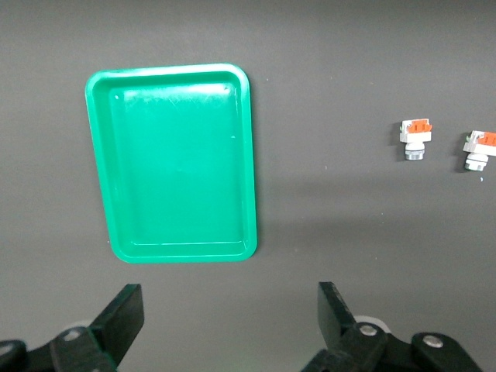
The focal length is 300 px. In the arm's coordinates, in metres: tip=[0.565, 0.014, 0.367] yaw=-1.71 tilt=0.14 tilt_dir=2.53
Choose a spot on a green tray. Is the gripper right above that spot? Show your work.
Green tray: at (171, 127)
Going straight down, the gripper lands at: (257, 180)
Gap right in the image ≈ -0.144 m
Gap up in the image ≈ 0.094 m
Image right, in the arm's axes = (cos(yaw), sin(yaw)) = (cos(-1.71), sin(-1.71)) = (-0.139, -0.990)
Image up, in the arm's axes = (-sin(yaw), cos(yaw)) = (0.990, -0.139)
Move = gap right × image right + gap up × image up = -0.144 × (-0.139, -0.990) + 0.094 × (0.990, -0.139) = (0.113, 0.129) m
Goal = tip + move = (0.565, 0.014) + (0.113, 0.129) = (0.678, 0.143) m
Length of the move = √(0.113² + 0.129²) = 0.171 m
Lined up (within 0.02 m)? 0.171 ≥ 0.02, so no
